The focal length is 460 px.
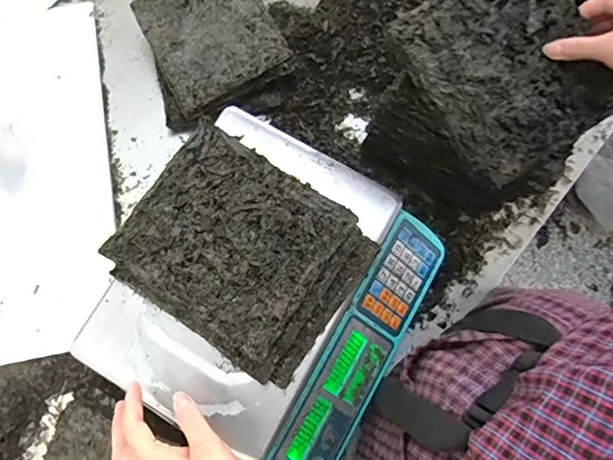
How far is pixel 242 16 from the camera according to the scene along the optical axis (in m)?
0.67

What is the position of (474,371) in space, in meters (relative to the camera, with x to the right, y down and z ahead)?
(0.141, 0.120, 0.410)

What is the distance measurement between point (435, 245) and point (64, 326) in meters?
0.52

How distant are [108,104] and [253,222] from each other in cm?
40.7

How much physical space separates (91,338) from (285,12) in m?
0.60

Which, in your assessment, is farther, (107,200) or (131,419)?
(107,200)

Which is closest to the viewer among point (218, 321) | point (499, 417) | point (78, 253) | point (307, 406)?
point (499, 417)

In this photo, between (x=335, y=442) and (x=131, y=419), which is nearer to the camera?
(x=131, y=419)

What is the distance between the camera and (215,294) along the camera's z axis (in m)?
0.45

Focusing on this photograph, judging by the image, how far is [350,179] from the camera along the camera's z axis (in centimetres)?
53.4

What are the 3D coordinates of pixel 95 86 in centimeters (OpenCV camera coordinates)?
(-34.4, -23.4, 71.4)

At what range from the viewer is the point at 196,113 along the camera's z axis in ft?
2.19

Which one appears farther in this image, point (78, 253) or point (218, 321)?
point (78, 253)

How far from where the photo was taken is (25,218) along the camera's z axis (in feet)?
2.21

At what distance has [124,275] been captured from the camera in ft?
1.50

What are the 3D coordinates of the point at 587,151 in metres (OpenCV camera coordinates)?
(0.431, -0.122, 0.759)

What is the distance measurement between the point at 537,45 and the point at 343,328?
35.9 centimetres

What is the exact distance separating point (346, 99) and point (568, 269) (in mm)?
1097

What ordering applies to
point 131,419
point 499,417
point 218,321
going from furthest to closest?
point 218,321
point 131,419
point 499,417

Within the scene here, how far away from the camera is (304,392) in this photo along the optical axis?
1.613 feet

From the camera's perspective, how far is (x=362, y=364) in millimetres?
545

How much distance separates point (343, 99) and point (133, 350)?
489mm

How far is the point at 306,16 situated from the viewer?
0.76 meters
